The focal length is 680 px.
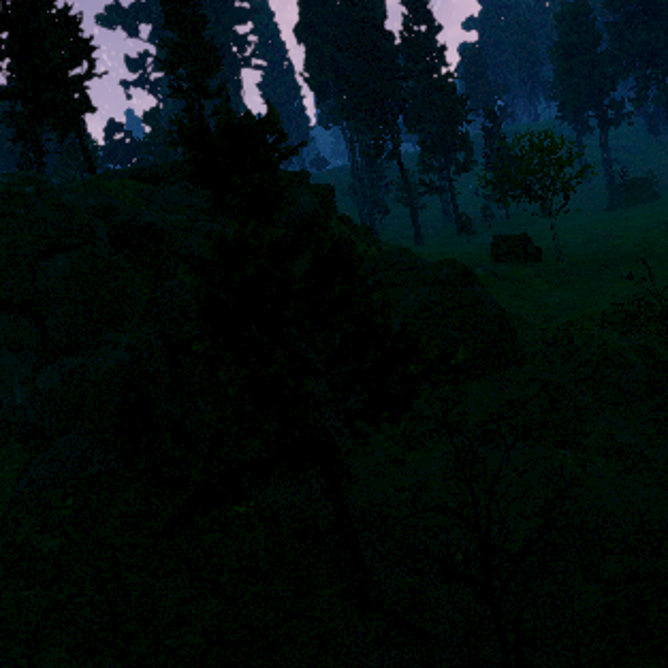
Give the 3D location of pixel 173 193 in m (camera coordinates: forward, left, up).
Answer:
(37.97, 8.77, 7.98)

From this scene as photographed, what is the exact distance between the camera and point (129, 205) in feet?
120

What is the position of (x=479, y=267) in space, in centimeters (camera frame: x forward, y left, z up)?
(4719, -1030, 477)

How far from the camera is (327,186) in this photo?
4742cm

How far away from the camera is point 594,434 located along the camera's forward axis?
2387 centimetres

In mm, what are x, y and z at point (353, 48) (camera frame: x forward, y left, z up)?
(73913, -2244, 32790)

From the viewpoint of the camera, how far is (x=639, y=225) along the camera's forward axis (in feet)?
224

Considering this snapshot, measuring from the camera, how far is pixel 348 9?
7414 cm

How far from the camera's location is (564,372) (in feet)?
97.3

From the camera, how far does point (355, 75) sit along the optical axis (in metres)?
74.8

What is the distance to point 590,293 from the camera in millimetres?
41846

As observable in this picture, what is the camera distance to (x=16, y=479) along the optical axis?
23.8m
